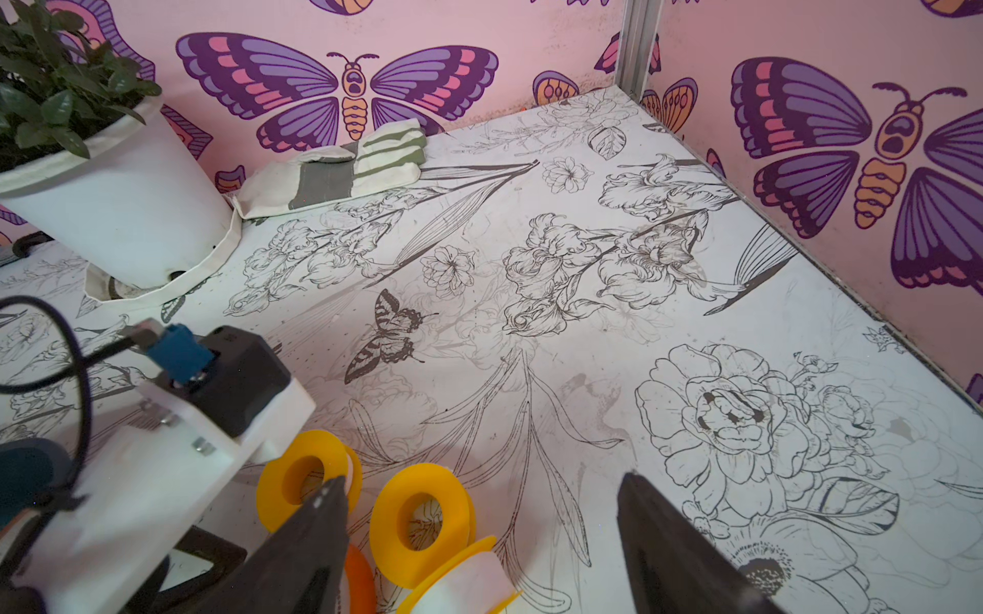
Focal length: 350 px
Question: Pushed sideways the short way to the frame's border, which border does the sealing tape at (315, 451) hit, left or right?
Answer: left

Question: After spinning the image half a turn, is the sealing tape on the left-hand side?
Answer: no

